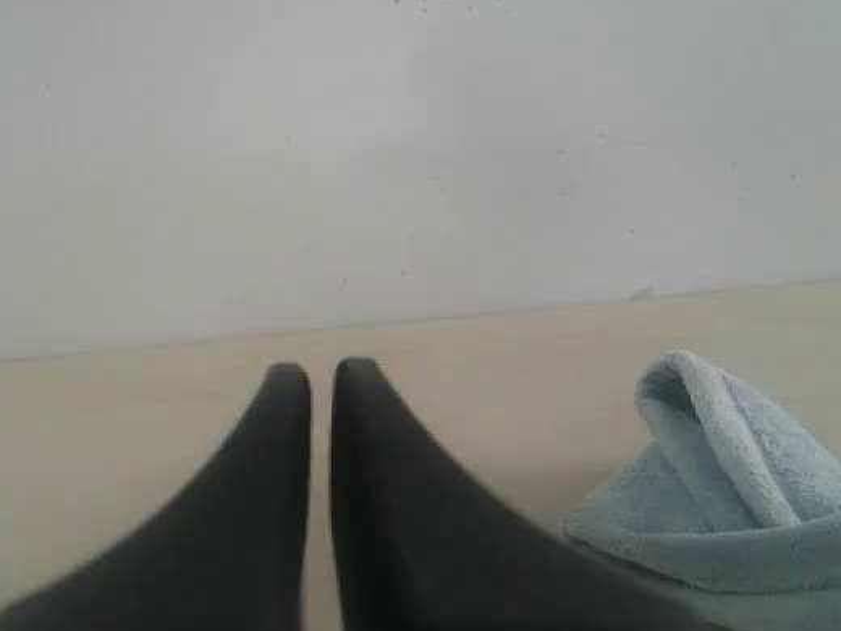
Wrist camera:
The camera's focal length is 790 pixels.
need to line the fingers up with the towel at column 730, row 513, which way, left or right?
For the towel at column 730, row 513, it's right.
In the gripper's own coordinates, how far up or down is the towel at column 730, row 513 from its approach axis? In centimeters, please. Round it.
It's 17 cm down.
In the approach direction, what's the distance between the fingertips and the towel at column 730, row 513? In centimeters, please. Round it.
I'd say 20 cm.
